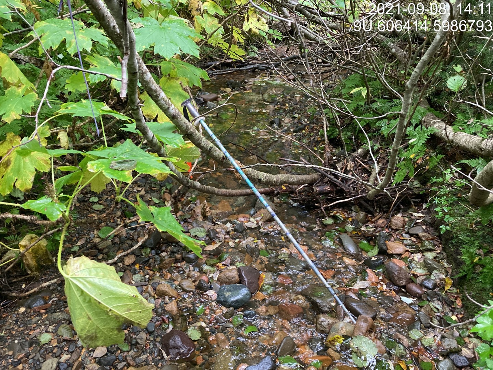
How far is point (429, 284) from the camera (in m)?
2.498
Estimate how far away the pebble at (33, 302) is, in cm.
221.3
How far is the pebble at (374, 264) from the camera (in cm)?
277.1
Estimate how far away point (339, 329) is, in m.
2.178
